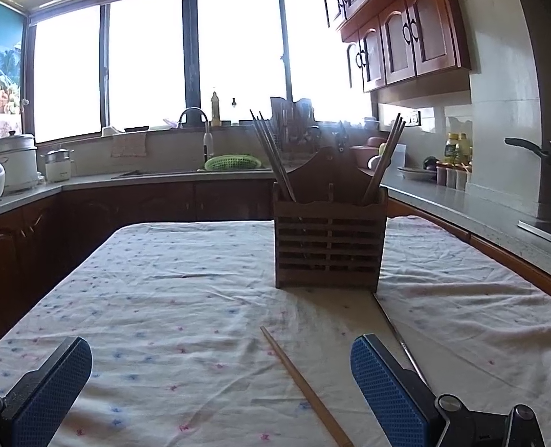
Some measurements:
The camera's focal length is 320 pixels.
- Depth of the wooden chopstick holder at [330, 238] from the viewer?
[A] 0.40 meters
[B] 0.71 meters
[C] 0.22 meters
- [A] 0.40 meters
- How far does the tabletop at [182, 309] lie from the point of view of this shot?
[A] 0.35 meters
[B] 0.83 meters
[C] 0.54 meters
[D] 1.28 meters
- [A] 0.35 meters
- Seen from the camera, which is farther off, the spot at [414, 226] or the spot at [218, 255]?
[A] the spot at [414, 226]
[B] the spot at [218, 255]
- [A] the spot at [414, 226]
